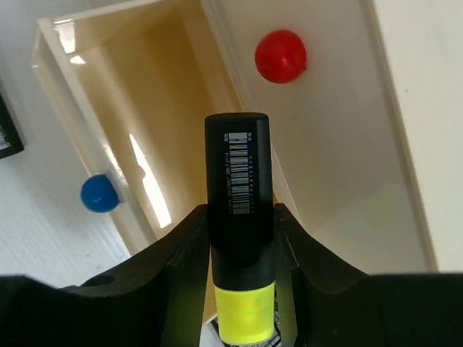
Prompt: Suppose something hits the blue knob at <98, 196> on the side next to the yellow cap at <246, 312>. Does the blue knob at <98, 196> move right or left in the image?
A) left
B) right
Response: A

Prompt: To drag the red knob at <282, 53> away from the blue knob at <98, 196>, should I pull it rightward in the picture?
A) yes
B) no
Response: A

